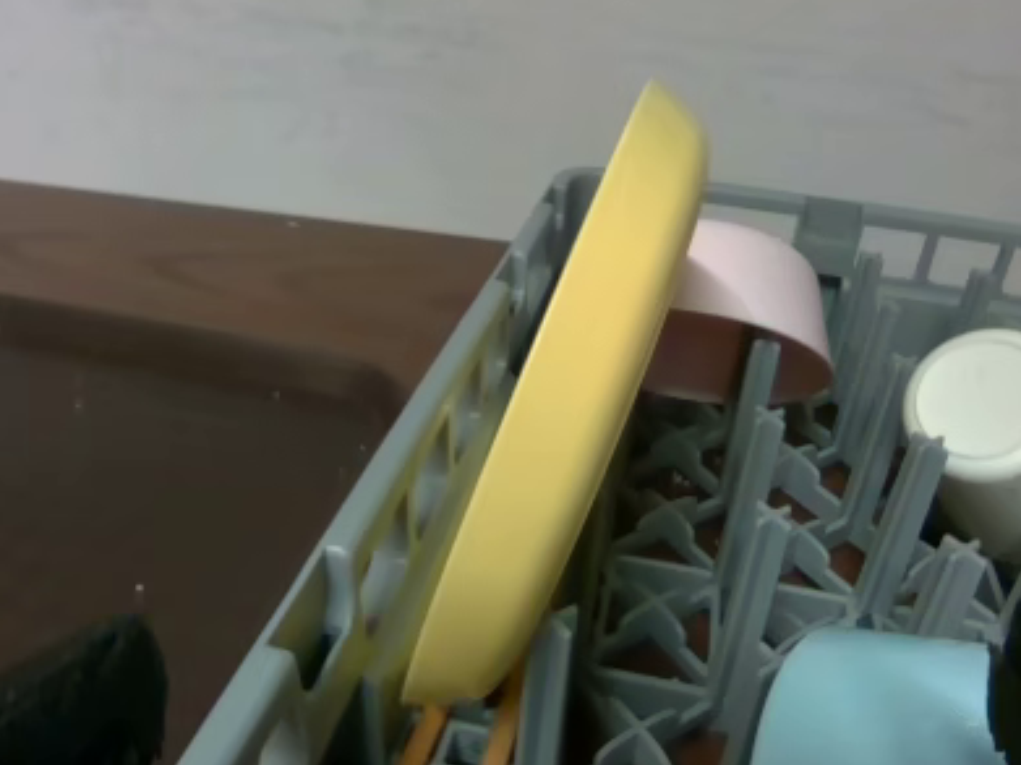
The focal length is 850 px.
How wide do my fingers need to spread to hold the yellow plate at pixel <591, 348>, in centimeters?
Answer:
2.2 centimeters.
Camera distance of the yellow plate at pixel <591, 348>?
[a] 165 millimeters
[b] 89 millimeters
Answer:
a
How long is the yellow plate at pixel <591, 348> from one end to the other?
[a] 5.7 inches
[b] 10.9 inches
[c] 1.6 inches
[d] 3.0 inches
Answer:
a
